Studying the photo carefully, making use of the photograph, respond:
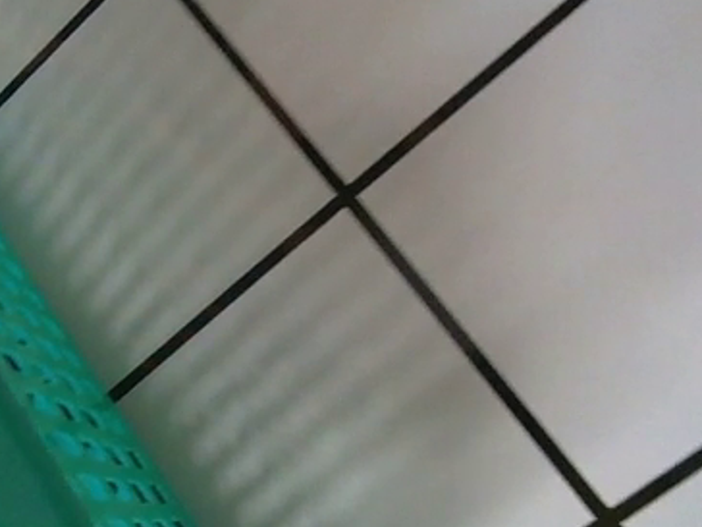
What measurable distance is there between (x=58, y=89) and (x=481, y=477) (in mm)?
167

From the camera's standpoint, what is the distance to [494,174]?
195mm

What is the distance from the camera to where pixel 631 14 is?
0.637 feet

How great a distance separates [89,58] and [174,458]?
122mm

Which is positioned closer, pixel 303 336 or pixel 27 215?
pixel 303 336

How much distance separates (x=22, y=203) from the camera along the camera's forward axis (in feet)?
0.746

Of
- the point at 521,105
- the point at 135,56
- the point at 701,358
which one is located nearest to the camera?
the point at 701,358

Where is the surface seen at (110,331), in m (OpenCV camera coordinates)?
(-0.069, 0.019, 0.213)

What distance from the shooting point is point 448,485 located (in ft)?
0.602

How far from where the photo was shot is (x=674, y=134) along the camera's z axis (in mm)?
187

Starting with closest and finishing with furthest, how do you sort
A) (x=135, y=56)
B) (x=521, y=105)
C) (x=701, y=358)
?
(x=701, y=358), (x=521, y=105), (x=135, y=56)

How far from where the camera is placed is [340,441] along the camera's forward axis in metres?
0.192

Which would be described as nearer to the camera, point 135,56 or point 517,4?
point 517,4

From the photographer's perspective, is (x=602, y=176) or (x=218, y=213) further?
(x=218, y=213)

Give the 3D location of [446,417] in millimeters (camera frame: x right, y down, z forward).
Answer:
(23, 38, 187)

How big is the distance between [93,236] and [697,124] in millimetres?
159

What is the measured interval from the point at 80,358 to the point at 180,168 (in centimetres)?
6.1

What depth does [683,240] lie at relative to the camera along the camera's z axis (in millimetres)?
182

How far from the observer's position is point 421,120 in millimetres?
203

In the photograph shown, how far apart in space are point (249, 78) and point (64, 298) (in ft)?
0.273

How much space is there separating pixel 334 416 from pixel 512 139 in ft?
0.267

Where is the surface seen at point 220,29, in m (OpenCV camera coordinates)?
(-0.037, -0.066, 0.221)

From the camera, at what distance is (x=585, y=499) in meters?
0.176
